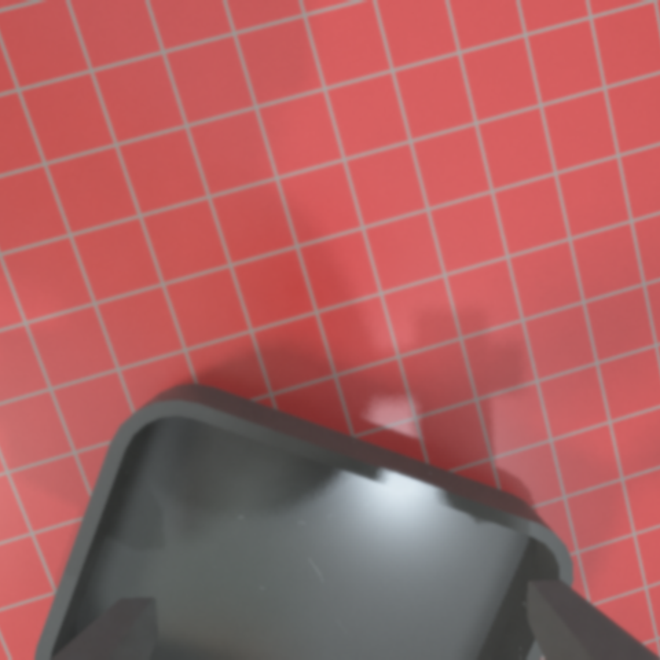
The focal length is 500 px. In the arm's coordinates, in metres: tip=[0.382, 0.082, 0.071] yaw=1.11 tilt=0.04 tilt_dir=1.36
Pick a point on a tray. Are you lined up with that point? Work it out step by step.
Tray: pixel (297, 543)
Where the gripper would land: (339, 551)
Gap right in the image ≈ -0.009 m
Gap up in the image ≈ 0.003 m
Image right, in the arm's axes = (cos(yaw), sin(yaw)) = (cos(1.11), sin(1.11)) = (0.445, 0.896)
Image up, in the arm's axes = (-sin(yaw), cos(yaw)) = (-0.896, 0.445)
Move = gap right · image right + gap up · image up = -0.009 · (0.445, 0.896) + 0.003 · (-0.896, 0.445) = (-0.007, -0.007) m
Goal = tip + move = (0.382, 0.082) + (-0.007, -0.007) = (0.375, 0.075) m
Distance to move = √((-0.007)² + (-0.007)²) = 0.010 m
Lined up (within 0.02 m)? 0.010 < 0.02, so yes
